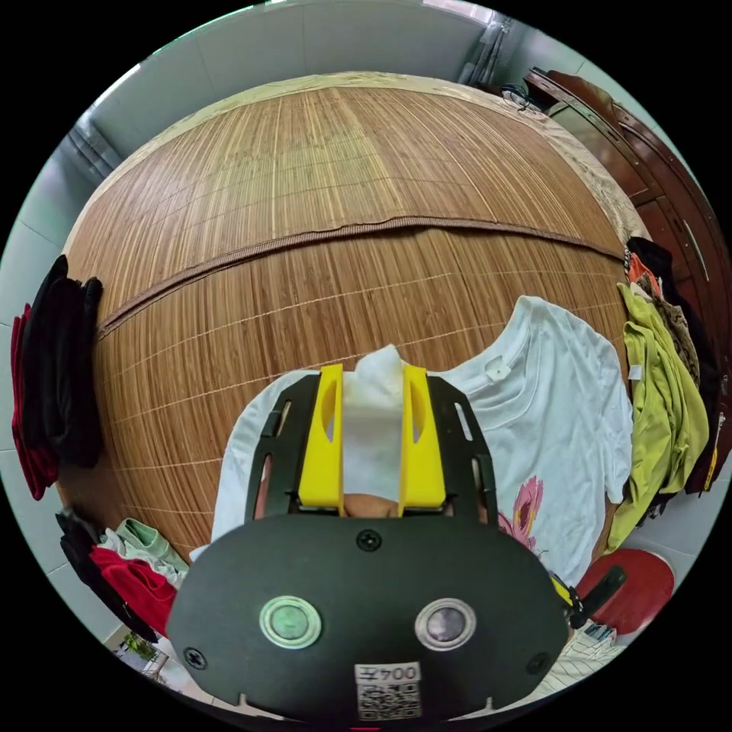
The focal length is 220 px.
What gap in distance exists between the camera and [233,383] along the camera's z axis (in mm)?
195

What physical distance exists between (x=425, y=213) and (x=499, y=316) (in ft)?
0.512

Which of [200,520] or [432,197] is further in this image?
[432,197]

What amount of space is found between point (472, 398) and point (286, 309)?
209 millimetres

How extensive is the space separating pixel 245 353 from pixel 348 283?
0.129 m

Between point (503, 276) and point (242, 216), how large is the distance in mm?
347

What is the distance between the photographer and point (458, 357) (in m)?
0.214

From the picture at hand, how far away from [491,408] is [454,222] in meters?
0.235

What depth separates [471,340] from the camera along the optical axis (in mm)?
216

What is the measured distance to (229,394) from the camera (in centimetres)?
19.3

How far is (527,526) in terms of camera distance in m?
0.191

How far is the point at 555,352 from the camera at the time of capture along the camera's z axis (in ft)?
0.695

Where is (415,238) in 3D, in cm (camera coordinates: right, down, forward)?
(5.7, -16.0, 22.3)

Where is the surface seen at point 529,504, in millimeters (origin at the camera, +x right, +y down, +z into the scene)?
(204, 166, 195)

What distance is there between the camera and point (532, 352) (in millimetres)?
210

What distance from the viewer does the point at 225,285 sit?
7.95 inches

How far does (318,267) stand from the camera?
0.211 m

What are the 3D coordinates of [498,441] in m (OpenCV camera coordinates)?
(0.139, 0.073, 0.199)

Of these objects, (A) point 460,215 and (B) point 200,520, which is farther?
(A) point 460,215

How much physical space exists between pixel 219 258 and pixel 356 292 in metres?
0.178
